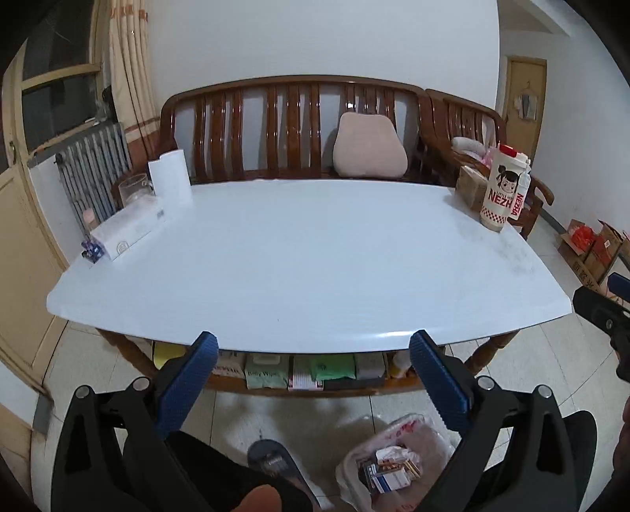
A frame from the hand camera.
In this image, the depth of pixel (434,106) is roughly 1104 mm.
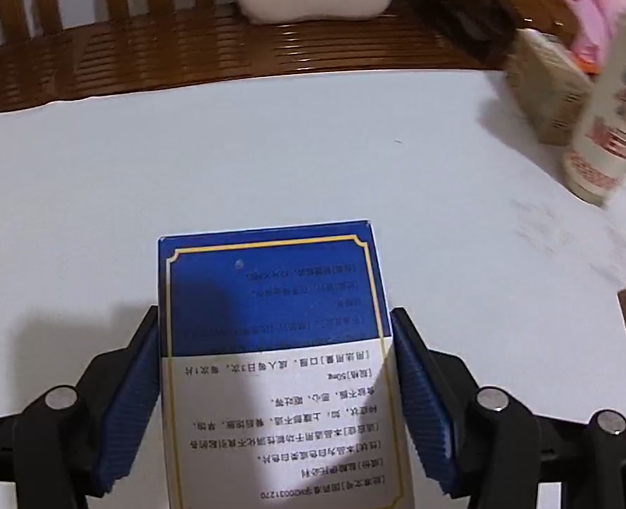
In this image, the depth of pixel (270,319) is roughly 107 mm.
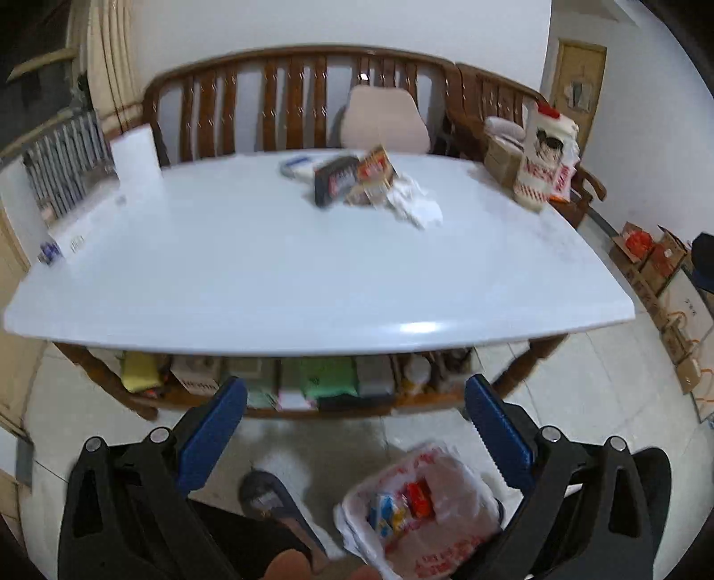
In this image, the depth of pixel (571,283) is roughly 276 mm.
